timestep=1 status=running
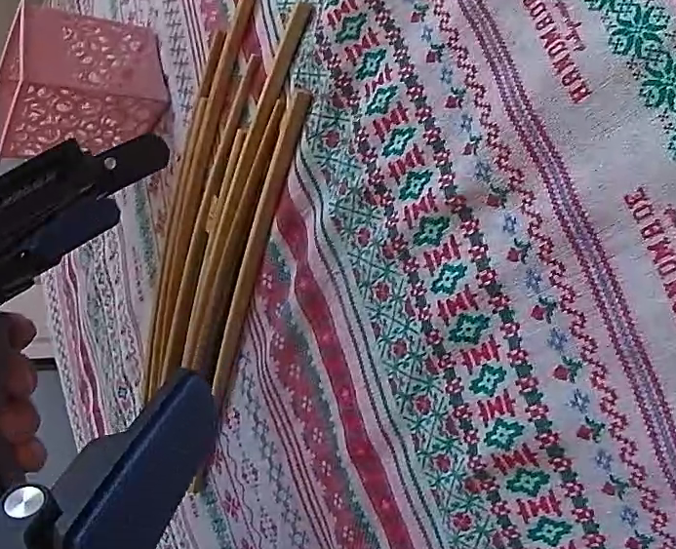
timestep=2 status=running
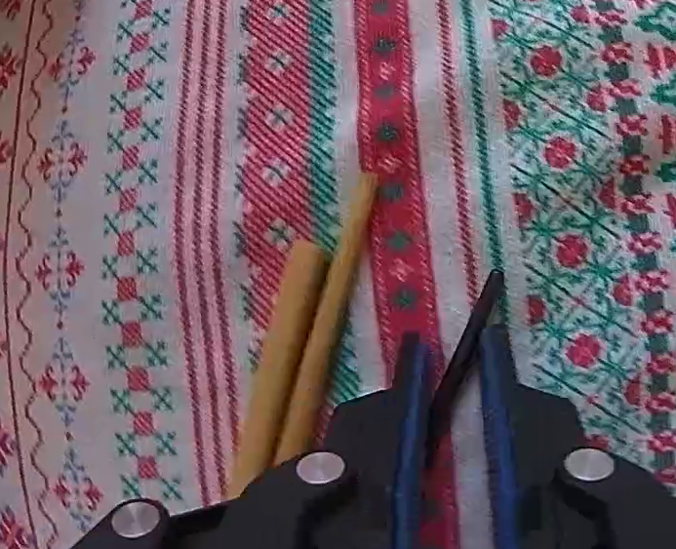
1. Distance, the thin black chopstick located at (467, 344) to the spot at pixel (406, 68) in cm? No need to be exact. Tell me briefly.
Roughly 6 centimetres in a straight line.
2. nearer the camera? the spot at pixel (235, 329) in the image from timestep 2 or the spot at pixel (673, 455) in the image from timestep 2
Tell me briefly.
The spot at pixel (673, 455) in the image from timestep 2, I think.
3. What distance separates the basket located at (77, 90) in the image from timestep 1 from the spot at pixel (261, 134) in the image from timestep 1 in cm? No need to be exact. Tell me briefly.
I'd say 14 centimetres.
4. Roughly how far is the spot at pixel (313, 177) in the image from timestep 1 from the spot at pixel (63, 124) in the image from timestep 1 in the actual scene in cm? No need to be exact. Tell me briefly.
It comes to 19 centimetres.
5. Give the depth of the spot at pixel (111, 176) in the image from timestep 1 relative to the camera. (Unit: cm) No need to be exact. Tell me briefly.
It's 26 centimetres away.
